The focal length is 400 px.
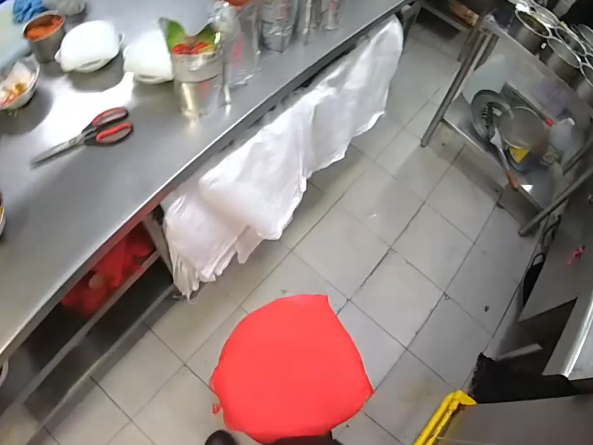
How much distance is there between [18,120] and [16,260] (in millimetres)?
354

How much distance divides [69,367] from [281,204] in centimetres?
90.7

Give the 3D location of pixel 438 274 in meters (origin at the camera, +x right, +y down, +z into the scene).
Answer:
(0.606, 0.210, 1.626)

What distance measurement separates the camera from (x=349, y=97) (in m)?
1.24

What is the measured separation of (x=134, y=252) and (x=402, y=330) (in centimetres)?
104.9

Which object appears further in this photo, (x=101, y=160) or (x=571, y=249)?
(x=571, y=249)

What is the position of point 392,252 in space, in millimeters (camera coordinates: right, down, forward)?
(400, 120, 1643)

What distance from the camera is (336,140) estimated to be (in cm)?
130.3

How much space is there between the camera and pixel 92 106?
2.589ft

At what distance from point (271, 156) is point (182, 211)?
0.901 ft

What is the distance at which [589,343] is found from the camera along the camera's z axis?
76.9cm

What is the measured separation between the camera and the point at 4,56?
0.75 m

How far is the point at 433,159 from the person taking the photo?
73.52 inches

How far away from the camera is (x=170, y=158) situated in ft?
2.51

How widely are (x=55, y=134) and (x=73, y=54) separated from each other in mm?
209

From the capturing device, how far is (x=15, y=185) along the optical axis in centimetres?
68.2

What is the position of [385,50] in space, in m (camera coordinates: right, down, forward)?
(0.292, -0.553, 1.194)

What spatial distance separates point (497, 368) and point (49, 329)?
1597mm

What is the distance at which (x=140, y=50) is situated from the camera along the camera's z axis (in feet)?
2.59
